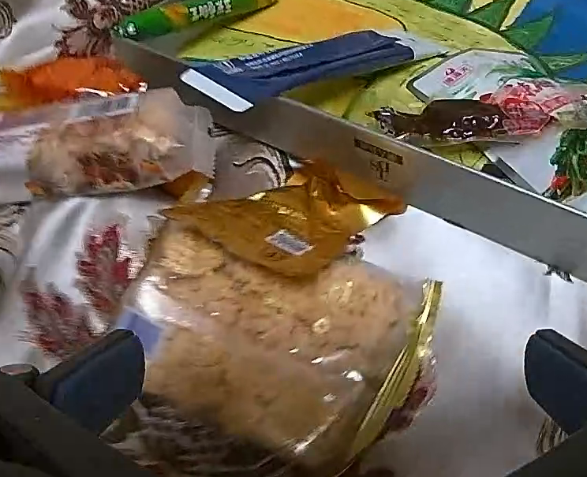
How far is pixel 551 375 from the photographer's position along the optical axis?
0.374 feet

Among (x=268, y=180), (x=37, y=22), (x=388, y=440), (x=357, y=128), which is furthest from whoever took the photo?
(x=37, y=22)

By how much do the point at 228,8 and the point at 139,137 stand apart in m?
0.177

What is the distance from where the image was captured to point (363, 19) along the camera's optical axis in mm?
387

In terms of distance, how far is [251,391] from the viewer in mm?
197

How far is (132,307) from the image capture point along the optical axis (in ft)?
0.700

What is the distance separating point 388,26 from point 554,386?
12.61 inches

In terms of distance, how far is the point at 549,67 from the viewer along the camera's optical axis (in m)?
0.342

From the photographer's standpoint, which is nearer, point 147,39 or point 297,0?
point 147,39

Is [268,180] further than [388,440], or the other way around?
[268,180]

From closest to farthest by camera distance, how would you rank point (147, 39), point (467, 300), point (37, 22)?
point (467, 300) < point (147, 39) < point (37, 22)

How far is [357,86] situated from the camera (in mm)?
317

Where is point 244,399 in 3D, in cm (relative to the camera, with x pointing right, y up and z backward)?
(-1.7, -5.5, -19.6)

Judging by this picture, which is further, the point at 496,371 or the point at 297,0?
the point at 297,0

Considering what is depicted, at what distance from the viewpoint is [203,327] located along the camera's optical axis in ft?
0.677

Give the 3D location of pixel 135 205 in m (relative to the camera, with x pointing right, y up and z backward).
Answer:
(-0.070, 0.014, -0.254)

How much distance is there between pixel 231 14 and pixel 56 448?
1.164 ft

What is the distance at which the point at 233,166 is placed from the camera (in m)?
0.292

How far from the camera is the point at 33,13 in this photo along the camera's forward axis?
1.244ft

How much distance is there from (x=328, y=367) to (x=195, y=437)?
0.052 metres

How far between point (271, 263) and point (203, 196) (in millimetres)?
53

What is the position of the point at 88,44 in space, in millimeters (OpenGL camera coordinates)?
(-132, 121, -346)

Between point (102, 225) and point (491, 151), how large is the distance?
0.597ft
